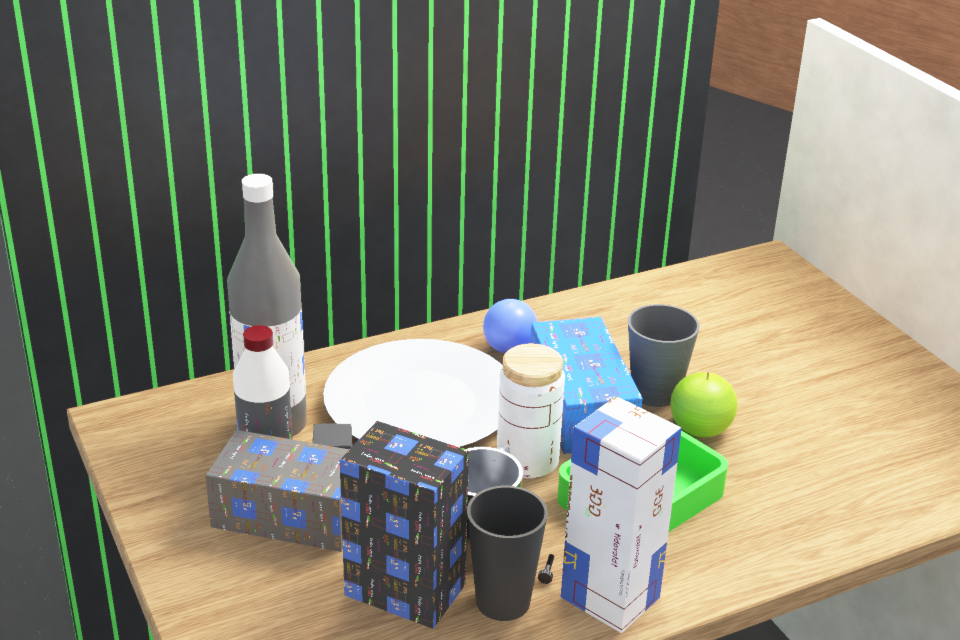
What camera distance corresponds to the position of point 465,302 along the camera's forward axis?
2.058m

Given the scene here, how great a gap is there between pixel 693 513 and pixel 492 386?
0.969ft

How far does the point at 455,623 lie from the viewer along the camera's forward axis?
4.278ft

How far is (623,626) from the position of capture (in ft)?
4.249

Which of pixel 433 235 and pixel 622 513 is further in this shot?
pixel 433 235

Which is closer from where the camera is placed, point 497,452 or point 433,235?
point 497,452

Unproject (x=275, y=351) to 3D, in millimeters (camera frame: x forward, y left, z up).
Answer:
(1432, 211, -32)

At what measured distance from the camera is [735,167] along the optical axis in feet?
11.698

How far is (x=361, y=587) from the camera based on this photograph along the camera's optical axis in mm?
1314

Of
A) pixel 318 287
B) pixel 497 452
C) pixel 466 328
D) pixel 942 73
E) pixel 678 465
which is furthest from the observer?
pixel 942 73

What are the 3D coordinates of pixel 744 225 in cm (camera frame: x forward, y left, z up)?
(330.0, -62.8, 22.4)

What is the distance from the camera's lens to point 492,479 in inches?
55.39

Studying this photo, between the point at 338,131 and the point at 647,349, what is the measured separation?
534mm

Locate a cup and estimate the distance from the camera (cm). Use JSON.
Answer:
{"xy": [505, 555], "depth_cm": 125.3}

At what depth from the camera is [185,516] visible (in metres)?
1.423

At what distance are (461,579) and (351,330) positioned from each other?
71.7 centimetres

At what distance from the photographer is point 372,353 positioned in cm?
165.6

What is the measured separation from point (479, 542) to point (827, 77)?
85.9 cm
